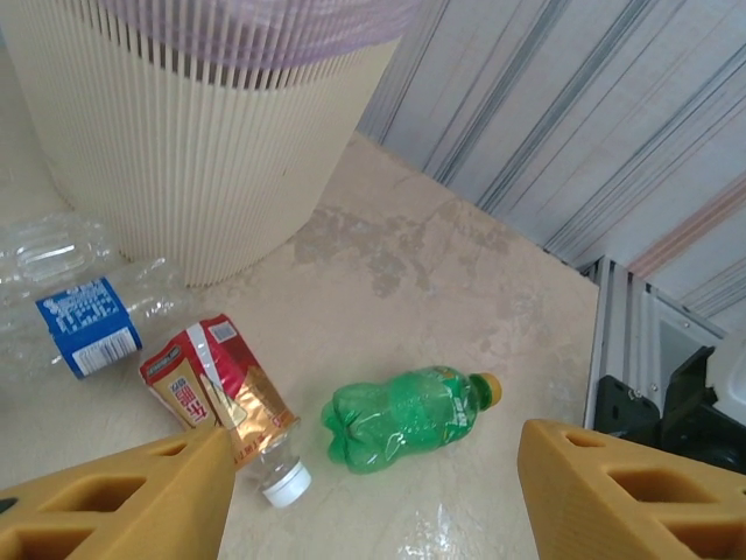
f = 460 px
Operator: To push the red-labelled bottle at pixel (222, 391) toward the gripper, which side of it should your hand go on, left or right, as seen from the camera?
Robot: Left.
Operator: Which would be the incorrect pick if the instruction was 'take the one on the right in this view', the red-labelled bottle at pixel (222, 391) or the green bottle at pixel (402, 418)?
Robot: The red-labelled bottle.
